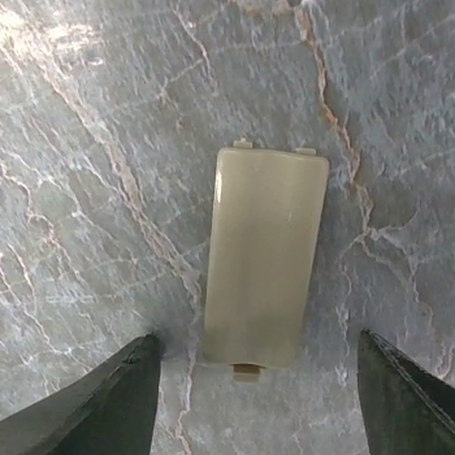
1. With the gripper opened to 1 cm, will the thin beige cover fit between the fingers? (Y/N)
N
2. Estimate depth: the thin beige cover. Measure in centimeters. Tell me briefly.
Maybe 12.3 cm.
